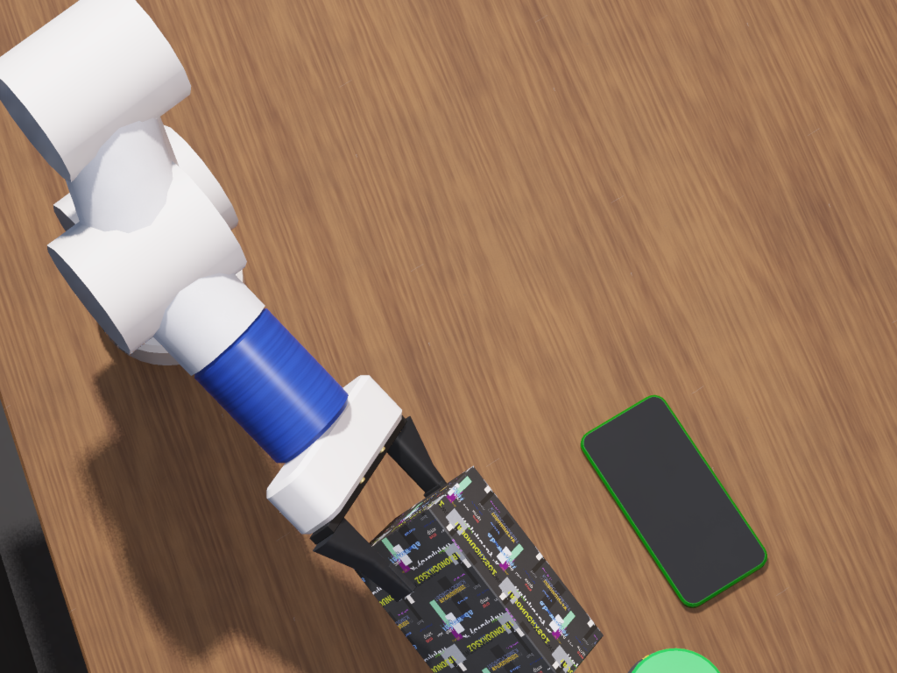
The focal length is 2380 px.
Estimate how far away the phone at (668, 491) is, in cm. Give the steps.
Physical size ≈ 14.3 cm
Edge pixels: (617, 414), (730, 586)
Size in the image = √((730 − 617)² + (586 − 414)²) = 206 px
Depth = focal length × physical size / size in the image = 2380 × 14.3 / 206 = 165.2 cm
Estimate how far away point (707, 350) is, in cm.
168.4
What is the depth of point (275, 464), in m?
1.655
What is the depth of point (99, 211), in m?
1.398
